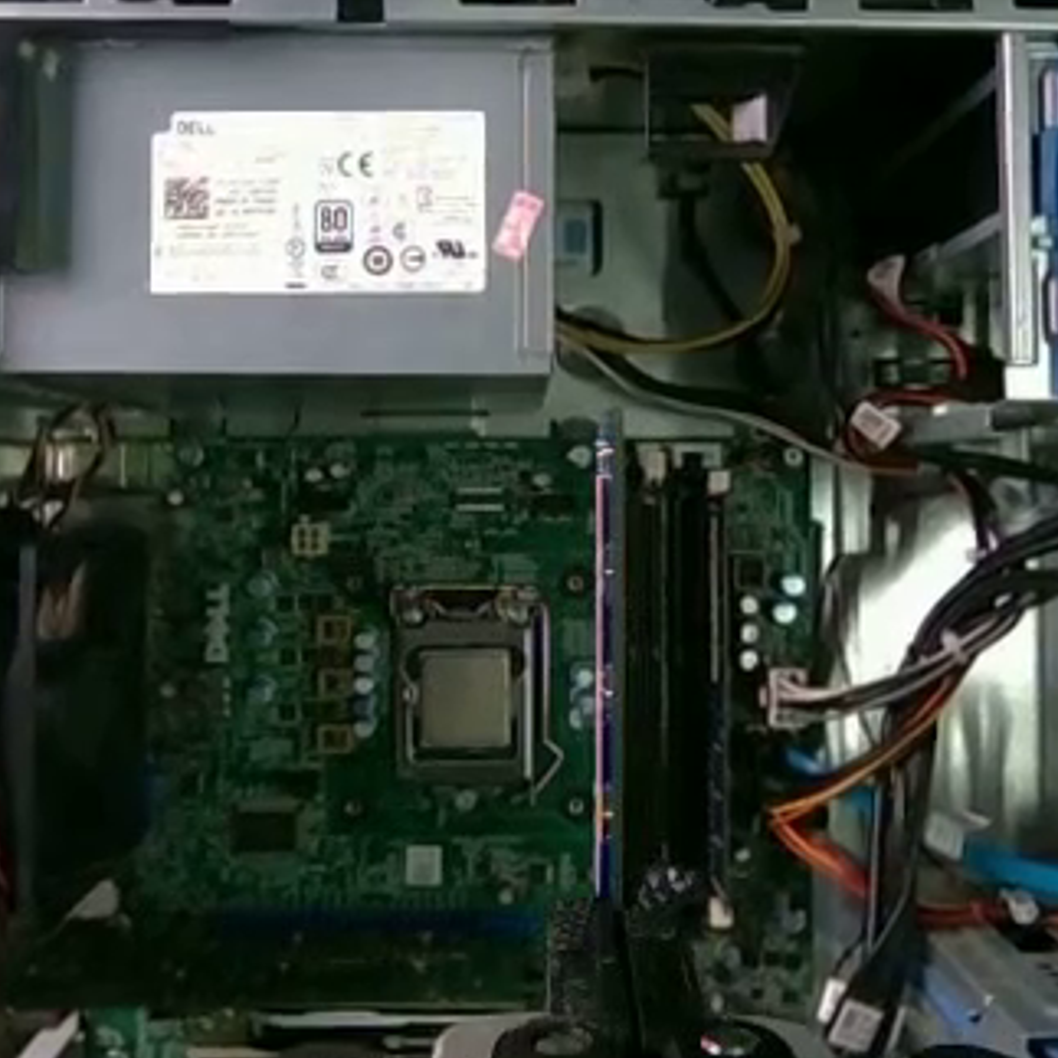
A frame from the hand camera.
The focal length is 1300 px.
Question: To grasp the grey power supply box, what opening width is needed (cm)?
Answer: The real-world width of the grey power supply box is close to 7.9 cm.

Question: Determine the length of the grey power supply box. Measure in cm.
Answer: In the real world, the longest dimension of the grey power supply box is about 11.9 cm.

